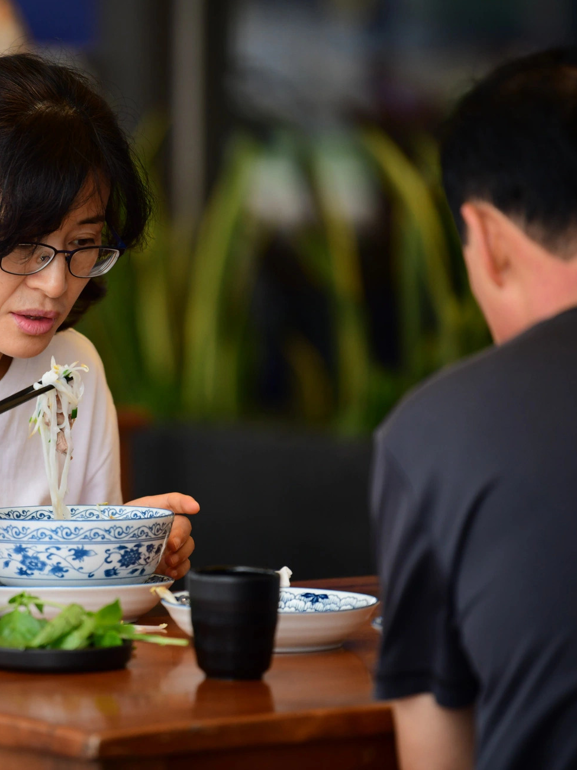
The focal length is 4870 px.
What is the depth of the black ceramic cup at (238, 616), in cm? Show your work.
Opposite edges: (236, 566), (236, 679)
Real size ≈ 9.1 cm
Size in pixels = 679 - 566 = 113 px
Depth = focal length * real size / size in pixels = 4870 * 9.1 / 113 = 392.2 cm
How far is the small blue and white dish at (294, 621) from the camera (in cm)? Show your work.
Opposite edges: (160, 602), (378, 602)
Real size ≈ 18.0 cm
Size in pixels = 378 - 160 = 218 px
Depth = focal length * real size / size in pixels = 4870 * 18.0 / 218 = 402.1 cm
